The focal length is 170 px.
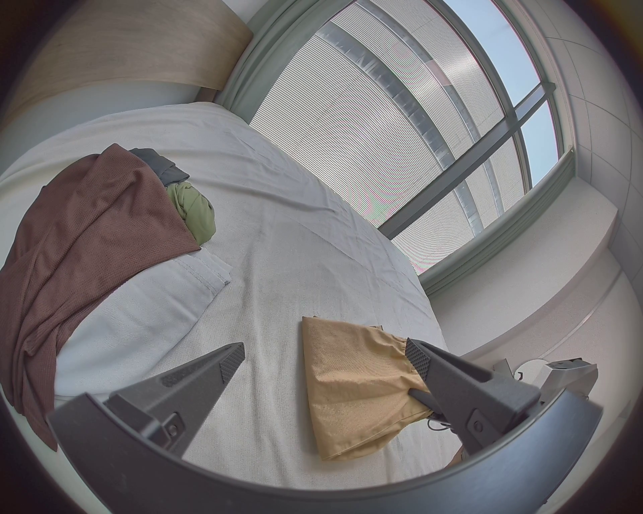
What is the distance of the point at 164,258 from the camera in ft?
0.586

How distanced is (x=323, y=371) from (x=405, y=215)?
141.9cm

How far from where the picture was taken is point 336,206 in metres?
0.926

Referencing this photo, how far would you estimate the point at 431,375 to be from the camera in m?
0.064

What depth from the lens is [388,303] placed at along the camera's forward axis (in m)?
0.638

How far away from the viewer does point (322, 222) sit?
2.141ft

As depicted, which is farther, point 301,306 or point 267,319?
point 301,306

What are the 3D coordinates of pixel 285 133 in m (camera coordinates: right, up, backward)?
(-0.229, 0.797, -0.953)

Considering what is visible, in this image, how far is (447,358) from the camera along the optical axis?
0.061 meters

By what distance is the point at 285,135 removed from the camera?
965 millimetres

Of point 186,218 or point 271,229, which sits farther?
point 271,229

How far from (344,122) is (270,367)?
1.268m

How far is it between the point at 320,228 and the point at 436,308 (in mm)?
1857

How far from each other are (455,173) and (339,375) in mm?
1570

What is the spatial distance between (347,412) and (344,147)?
1285mm

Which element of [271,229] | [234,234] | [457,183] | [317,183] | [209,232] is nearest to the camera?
[209,232]

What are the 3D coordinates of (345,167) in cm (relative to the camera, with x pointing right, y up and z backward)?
(17.1, 63.2, -113.5)

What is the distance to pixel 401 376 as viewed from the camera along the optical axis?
24.5 cm

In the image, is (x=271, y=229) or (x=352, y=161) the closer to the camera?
(x=271, y=229)

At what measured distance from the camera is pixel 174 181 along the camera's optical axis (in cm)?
23.0

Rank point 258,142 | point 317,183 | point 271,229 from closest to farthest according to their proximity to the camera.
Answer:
point 271,229
point 258,142
point 317,183

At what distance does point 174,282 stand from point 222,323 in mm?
90

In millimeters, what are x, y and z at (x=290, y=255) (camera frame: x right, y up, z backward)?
(-73, 5, -417)
